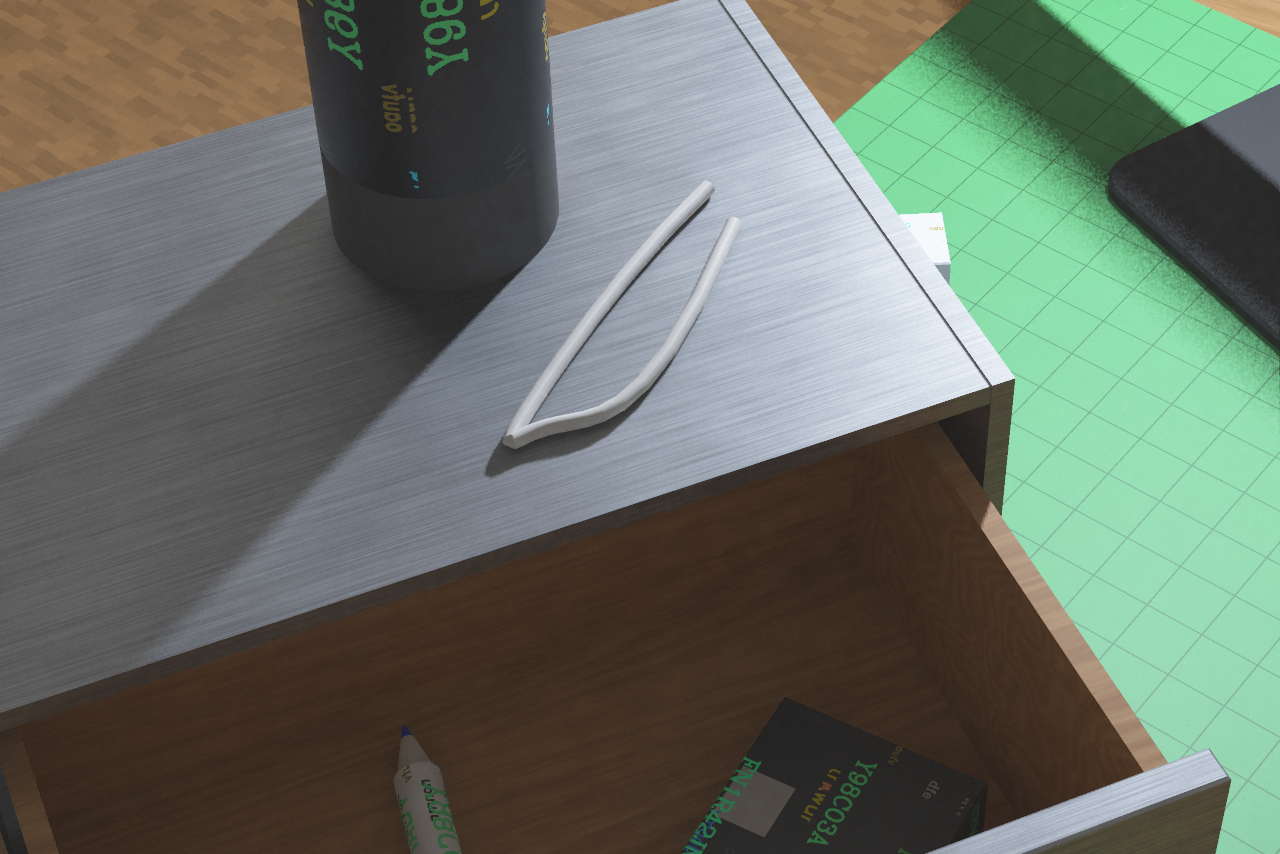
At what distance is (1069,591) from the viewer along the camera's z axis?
1354mm

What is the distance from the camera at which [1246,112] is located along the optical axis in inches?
62.17

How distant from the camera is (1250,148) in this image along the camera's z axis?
1558mm

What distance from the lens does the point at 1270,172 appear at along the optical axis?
154.4cm

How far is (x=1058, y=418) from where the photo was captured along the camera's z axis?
1433 mm

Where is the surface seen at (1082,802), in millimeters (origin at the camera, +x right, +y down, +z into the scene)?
(122, 103, 757)

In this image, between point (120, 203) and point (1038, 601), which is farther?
point (120, 203)

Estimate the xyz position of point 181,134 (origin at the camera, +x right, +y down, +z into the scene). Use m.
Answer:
(-0.429, -0.274, 2.574)

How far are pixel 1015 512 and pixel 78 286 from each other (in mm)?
626

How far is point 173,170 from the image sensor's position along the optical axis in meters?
0.933

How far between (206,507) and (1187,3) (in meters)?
0.996

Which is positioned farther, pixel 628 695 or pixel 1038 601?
pixel 628 695

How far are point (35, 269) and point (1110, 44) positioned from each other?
89.8 cm

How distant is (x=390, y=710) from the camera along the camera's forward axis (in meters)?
0.947

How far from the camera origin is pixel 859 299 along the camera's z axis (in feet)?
2.888

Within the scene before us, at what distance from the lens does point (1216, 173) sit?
5.067ft

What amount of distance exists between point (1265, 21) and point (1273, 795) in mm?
921

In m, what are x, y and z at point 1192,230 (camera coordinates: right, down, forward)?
(0.304, -0.108, 1.513)

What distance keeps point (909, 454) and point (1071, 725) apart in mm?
112

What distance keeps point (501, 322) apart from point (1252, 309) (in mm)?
699

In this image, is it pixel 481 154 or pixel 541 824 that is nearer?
pixel 481 154
